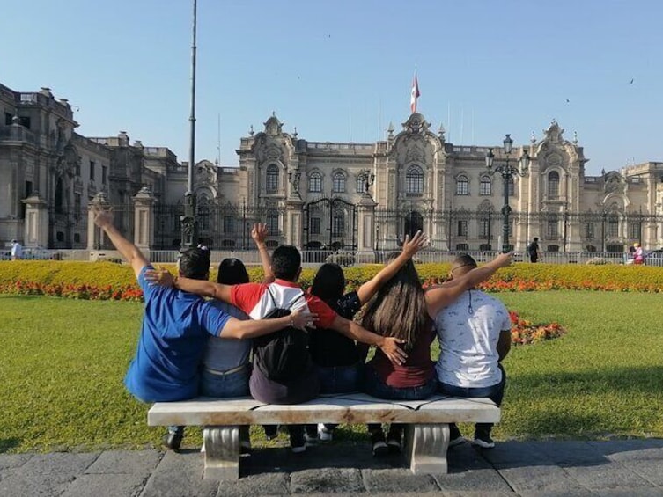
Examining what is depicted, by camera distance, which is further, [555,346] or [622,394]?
[555,346]

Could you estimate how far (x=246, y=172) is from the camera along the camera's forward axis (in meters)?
49.4

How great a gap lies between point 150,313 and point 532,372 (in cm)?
458

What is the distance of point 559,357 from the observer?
742cm

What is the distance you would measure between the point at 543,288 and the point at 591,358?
9400mm

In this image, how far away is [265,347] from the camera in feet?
12.5

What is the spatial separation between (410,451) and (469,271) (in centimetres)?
134

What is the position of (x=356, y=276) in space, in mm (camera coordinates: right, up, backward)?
(653, -747, -15361)

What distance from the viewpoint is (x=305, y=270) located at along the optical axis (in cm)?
1571

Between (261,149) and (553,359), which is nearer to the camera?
(553,359)

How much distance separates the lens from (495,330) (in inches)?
165

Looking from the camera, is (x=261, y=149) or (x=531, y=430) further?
(x=261, y=149)

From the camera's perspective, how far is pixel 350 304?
424cm

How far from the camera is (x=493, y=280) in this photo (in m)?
16.3

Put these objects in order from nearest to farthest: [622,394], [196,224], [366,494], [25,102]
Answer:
[366,494], [622,394], [196,224], [25,102]

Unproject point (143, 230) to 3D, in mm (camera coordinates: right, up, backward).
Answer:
(-7600, 747, -23342)

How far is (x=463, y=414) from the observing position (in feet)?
12.4

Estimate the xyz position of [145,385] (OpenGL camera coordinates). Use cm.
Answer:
(-126, -93, -393)

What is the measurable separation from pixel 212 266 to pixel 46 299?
574 centimetres

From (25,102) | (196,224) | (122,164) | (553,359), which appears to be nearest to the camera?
(553,359)

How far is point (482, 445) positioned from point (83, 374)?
4474 millimetres

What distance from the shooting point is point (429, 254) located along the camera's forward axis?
25.1 metres

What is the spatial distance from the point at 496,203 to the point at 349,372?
50.2 m
